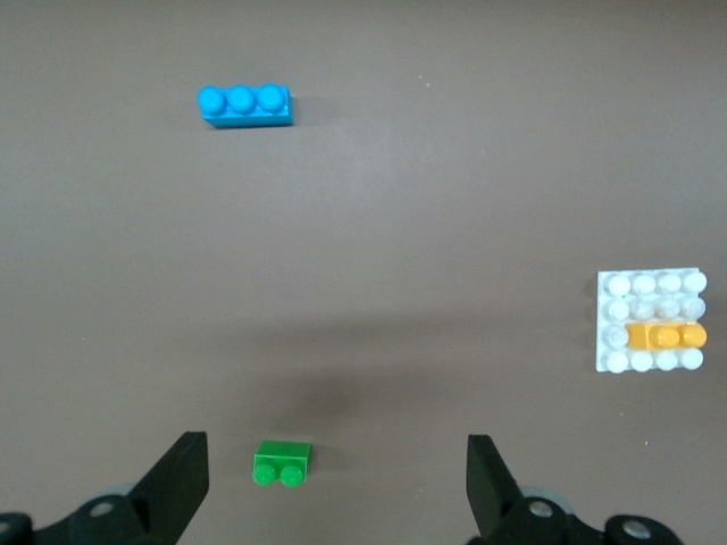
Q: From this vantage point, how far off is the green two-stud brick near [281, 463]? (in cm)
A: 51.6
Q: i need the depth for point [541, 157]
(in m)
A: 0.523
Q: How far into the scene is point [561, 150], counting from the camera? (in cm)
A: 52.3
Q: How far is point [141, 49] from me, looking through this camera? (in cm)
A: 49.4
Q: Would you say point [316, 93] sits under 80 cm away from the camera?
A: yes
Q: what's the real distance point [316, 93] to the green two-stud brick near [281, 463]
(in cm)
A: 43.4
